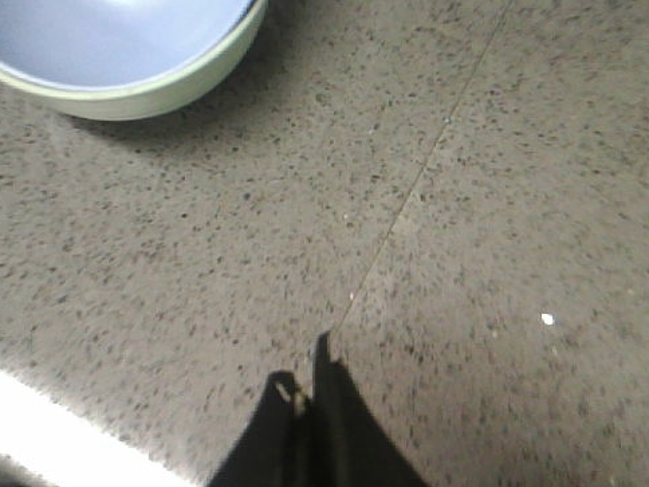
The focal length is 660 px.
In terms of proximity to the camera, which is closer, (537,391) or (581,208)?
(537,391)

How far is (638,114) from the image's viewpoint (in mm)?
298

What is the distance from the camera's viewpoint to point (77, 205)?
27.8 cm

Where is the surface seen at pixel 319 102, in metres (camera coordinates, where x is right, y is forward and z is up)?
(-0.002, 0.296, 0.063)

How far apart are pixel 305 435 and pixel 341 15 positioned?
25.6 centimetres

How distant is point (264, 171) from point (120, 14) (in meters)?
0.099

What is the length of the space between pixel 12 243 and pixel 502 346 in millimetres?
205

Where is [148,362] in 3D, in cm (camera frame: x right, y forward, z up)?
(-7.0, 26.0, -4.7)

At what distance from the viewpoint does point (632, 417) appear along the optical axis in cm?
25.8

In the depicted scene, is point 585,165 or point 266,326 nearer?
point 266,326

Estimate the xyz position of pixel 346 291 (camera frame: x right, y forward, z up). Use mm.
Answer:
(9, 270, -20)

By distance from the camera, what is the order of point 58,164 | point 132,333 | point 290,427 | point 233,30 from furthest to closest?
point 58,164
point 132,333
point 233,30
point 290,427

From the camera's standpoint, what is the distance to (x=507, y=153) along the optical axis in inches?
11.46

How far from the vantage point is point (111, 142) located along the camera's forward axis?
28.7 cm

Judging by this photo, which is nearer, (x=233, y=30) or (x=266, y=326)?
(x=233, y=30)

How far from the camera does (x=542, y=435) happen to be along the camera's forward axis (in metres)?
0.255

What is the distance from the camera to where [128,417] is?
253 mm

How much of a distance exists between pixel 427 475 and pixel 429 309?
0.063m

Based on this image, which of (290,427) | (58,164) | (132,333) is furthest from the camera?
(58,164)

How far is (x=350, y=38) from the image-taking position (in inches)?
12.06

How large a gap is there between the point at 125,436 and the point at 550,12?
26.3 centimetres

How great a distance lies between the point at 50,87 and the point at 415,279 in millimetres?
157

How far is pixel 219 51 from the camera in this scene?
0.237 meters
